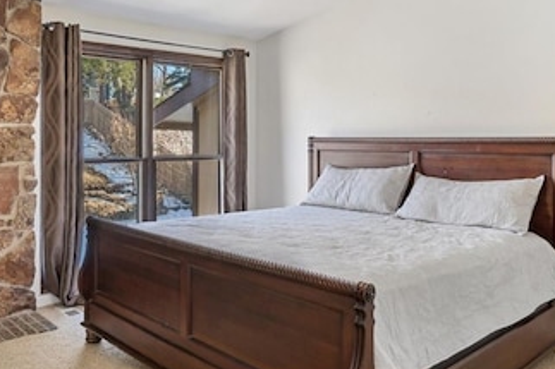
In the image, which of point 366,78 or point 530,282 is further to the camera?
point 366,78

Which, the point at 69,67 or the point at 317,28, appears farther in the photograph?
the point at 317,28

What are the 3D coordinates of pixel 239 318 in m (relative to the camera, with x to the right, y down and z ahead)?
(-0.18, 0.59, 2.41)

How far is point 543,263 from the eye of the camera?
10.6ft

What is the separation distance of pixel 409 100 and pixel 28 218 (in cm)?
313

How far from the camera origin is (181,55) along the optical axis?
4.83m

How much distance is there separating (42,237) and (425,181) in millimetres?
2919

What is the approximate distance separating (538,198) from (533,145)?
13.6 inches

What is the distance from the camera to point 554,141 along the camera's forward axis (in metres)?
3.53

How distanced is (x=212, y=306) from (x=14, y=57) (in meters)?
2.49

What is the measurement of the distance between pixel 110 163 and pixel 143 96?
2.20ft

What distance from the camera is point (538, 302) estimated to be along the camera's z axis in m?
3.05

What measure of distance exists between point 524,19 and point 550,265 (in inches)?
65.0

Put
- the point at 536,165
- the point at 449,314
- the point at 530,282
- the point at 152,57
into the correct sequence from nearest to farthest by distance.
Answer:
the point at 449,314, the point at 530,282, the point at 536,165, the point at 152,57

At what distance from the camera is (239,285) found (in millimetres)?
2410

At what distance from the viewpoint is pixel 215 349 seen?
8.30 feet

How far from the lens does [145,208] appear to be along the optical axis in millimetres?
4738

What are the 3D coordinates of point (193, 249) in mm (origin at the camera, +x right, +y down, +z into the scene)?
(-427, 320, 2631)

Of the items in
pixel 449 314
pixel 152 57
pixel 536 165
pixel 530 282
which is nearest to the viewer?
pixel 449 314

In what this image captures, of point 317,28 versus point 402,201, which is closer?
point 402,201

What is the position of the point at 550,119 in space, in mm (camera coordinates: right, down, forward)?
(1776, -443, 3675)

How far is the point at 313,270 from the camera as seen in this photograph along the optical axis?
2.24 meters

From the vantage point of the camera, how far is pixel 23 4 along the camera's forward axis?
3683 millimetres
